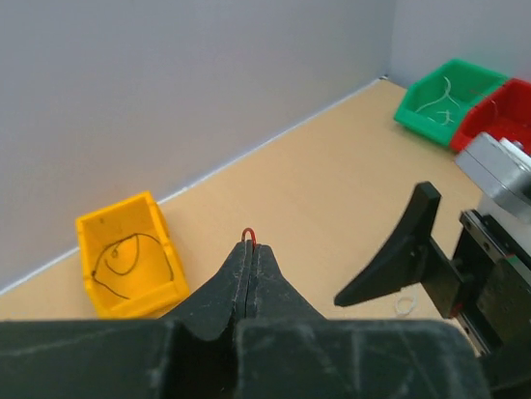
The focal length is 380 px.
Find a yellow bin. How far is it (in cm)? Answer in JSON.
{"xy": [132, 269], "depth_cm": 58.8}
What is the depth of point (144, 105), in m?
0.567
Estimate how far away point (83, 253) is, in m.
0.520
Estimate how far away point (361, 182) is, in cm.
66.3
